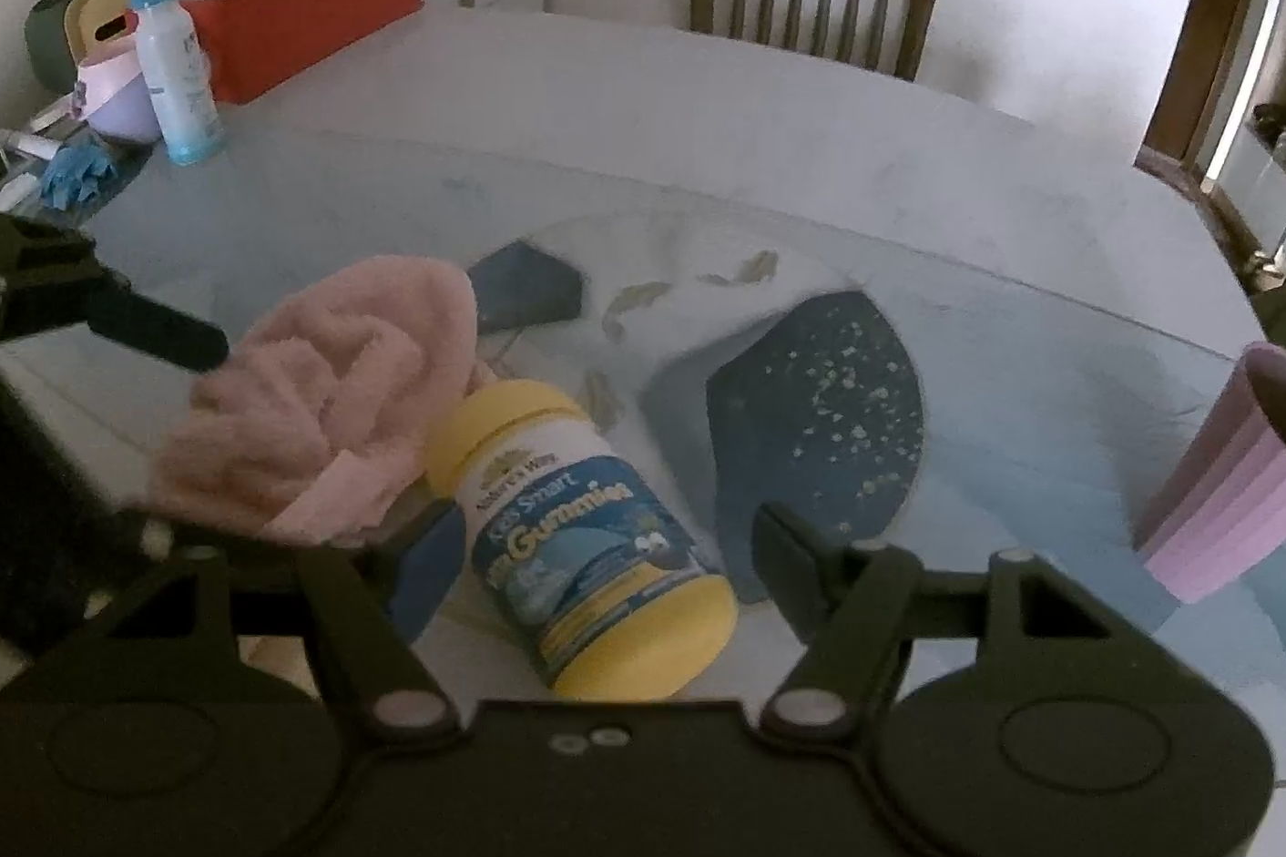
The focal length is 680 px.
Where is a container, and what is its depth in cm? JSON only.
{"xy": [618, 607], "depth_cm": 16.9}
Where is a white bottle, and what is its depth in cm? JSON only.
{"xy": [173, 60], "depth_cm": 40.9}
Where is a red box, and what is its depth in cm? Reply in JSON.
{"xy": [270, 11], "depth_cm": 52.2}
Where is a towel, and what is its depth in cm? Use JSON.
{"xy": [300, 439], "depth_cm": 19.6}
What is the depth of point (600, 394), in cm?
30.5
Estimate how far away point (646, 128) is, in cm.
48.9
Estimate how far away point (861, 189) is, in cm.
43.6
